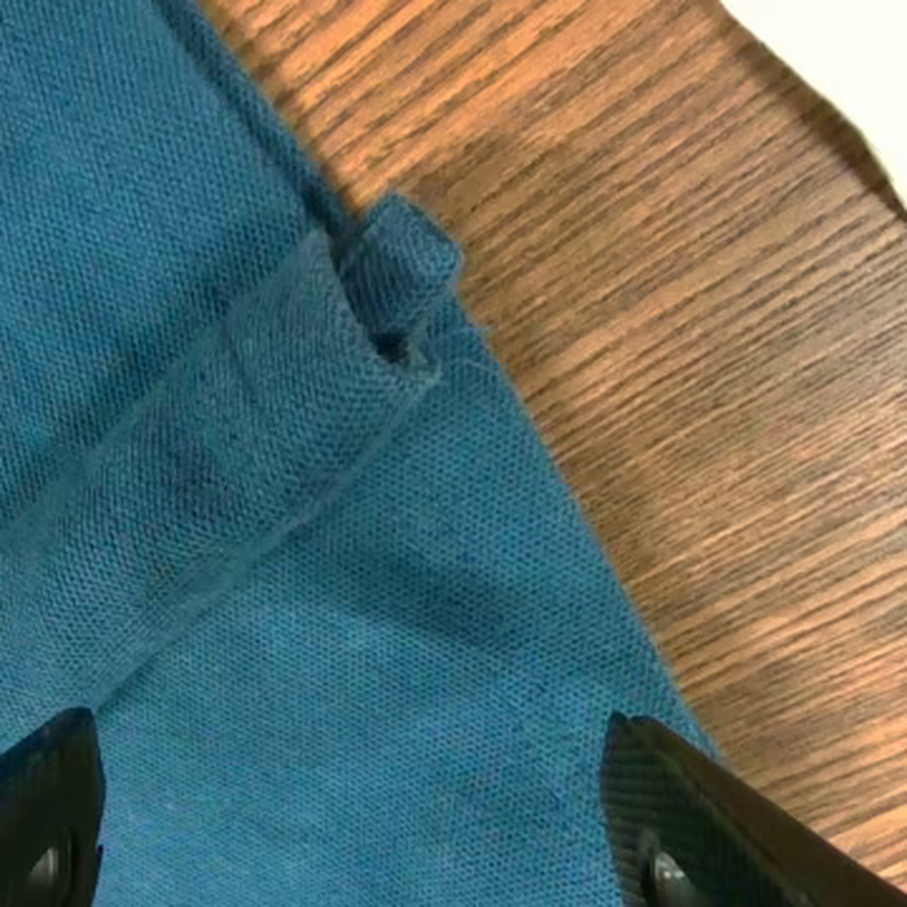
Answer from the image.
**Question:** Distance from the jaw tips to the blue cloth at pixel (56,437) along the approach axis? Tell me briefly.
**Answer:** 4.6 cm forward.

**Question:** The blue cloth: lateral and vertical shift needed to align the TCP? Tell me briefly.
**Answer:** Roughly 5.0 cm left and 2.0 cm up.

